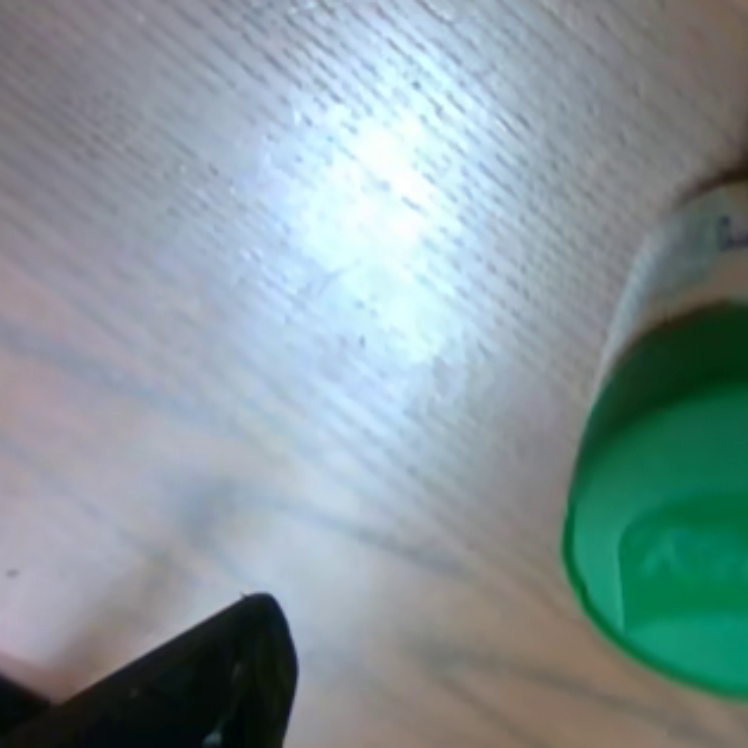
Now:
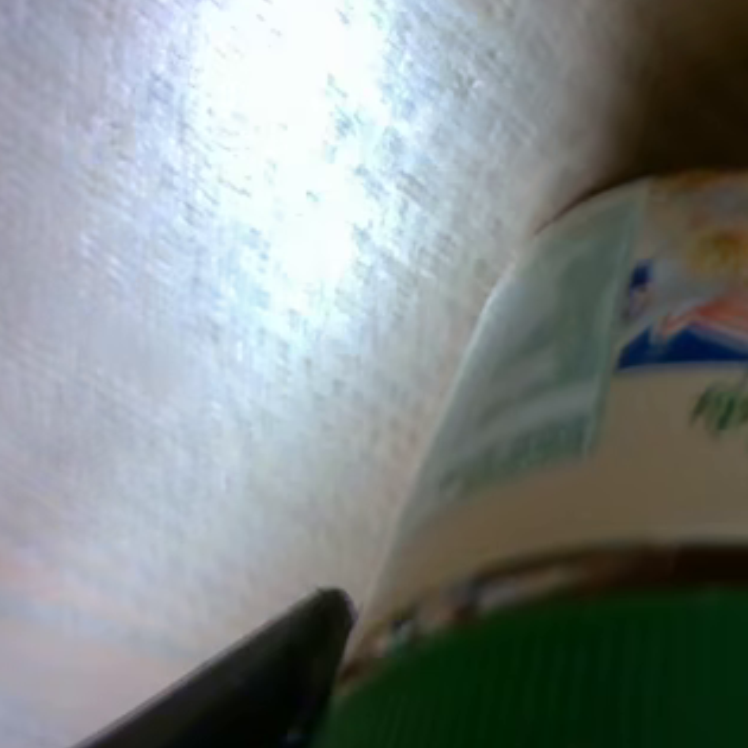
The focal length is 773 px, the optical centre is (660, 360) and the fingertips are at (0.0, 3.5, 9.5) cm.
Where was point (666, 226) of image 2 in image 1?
[736, 201]
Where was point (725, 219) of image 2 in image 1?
out of view
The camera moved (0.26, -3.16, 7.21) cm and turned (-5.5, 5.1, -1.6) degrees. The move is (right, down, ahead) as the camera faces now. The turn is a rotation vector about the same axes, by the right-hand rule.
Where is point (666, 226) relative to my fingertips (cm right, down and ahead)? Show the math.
Same point in image 1: (736, 201)
Lens distortion: small
Corrected for the turn = (736, 201) rotated by (5.5, -5.1, 1.6) degrees = (673, 124)
Shift in y = 124 - 226 = -102 px
Pixels from centre = 124 - 360 = -236 px
Depth = (focal length * move down - pixels from centre * move ahead) / shift = (773 * (-3.16) - (-236) * 7.21) / (-102) = (-2442.68 - (-1701.56)) / (-102) = -741.12 / (-102) = 7.3 cm
Right of the camera = (x - centre x) * depth / focal length = (666 - 660) * 7.3 / 773 = 0.1 cm
Down from the camera = (y - centre y) * depth / focal length = (226 - 360) * 7.3 / 773 = -1.3 cm
From the fingertips = (right, down, depth) - fingertips = (0.1, -1.3, 7.3) - (0.0, 3.5, 9.5) = (0.1, -4.8, -2.2) cm
Between the fingers? no
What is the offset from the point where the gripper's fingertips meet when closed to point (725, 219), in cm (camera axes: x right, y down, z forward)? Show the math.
Same point in image 1: out of view, so can't triangulate
Estimated depth: about 8.2 cm
Right of the camera = (x - centre x) * depth / focal length = (725 - 660) * 8.2 / 773 = 0.7 cm
Down from the camera = (y - centre y) * depth / focal length = (219 - 360) * 8.2 / 773 = -1.5 cm
From the fingertips = (right, down, depth) - fingertips = (0.7, -1.5, 8.2) - (0.0, 3.5, 9.5) = (0.7, -5.0, -1.3) cm
Between the fingers? no
